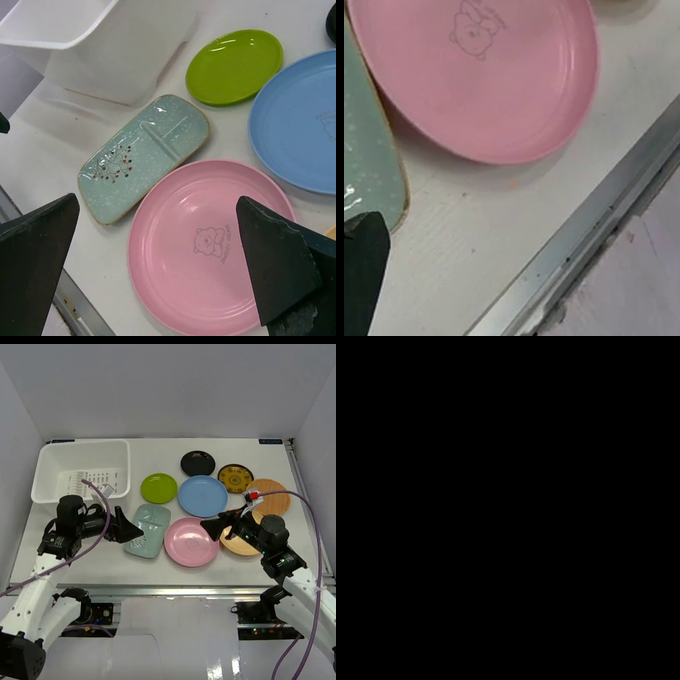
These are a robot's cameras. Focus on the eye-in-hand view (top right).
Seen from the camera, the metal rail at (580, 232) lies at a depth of 43.3 centimeters.
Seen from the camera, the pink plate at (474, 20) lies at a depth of 40.0 centimeters.
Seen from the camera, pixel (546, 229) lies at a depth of 41.2 centimeters.
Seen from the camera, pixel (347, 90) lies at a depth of 32.7 centimeters.
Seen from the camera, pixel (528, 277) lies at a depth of 39.6 centimeters.
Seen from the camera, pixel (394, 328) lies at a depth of 33.3 centimeters.
